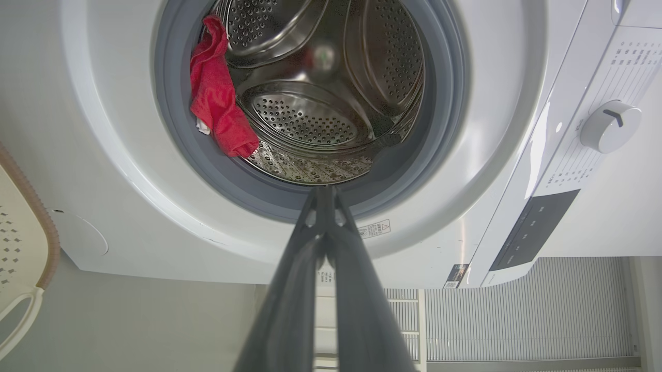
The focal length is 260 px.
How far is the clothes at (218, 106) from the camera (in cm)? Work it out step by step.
True size ≈ 15.3 cm
Edge pixels: (199, 42), (234, 156)
Size in the image = √((234 - 199)² + (156 - 42)²) = 119 px
Depth = focal length × true size / size in the image = 260 × 15.3 / 119 = 33.4 cm
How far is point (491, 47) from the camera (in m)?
0.250
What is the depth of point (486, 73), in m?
0.263
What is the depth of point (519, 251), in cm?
39.9
